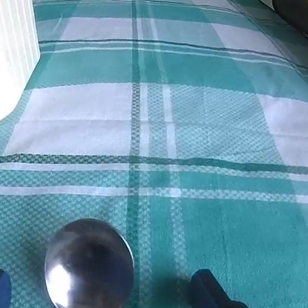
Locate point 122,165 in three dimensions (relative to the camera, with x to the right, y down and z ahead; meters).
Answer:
(-0.018, 0.007, 0.161)

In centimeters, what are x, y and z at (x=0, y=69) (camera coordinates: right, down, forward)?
(-9.5, -5.8, 16.4)

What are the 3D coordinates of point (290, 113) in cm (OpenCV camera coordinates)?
(11.5, -3.6, 22.3)

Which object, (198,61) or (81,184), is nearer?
(81,184)

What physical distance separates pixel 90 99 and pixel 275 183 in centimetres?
13.6

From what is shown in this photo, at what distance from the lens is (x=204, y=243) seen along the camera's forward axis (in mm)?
132

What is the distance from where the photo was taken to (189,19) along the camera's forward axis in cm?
35.9

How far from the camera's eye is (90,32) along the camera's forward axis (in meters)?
0.30

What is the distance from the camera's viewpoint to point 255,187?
6.36 inches

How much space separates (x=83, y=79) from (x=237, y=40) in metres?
0.20

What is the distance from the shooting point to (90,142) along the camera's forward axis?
0.566 ft

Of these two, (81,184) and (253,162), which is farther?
(253,162)

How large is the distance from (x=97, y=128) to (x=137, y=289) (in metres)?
0.10

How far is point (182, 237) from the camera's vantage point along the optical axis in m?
0.13

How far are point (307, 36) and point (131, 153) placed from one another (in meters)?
0.37

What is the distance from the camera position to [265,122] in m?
0.21

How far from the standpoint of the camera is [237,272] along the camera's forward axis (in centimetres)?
12.3

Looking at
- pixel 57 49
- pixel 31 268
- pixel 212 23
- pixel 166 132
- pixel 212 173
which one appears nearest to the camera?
pixel 31 268

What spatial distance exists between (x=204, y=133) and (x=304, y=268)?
10.3 centimetres

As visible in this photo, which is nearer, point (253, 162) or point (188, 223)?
point (188, 223)

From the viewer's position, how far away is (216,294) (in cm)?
9.2

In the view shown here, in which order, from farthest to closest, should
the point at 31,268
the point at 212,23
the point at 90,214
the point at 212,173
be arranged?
the point at 212,23
the point at 212,173
the point at 90,214
the point at 31,268

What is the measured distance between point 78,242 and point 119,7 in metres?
0.36
